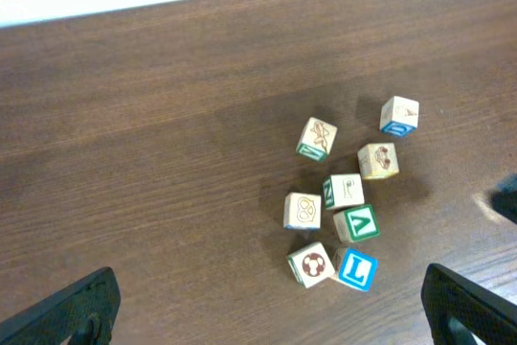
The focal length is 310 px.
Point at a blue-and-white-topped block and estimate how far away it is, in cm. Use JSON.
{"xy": [355, 264], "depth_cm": 28.3}
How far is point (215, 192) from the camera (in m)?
0.315
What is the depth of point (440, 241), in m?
0.335
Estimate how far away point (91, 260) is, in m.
0.283
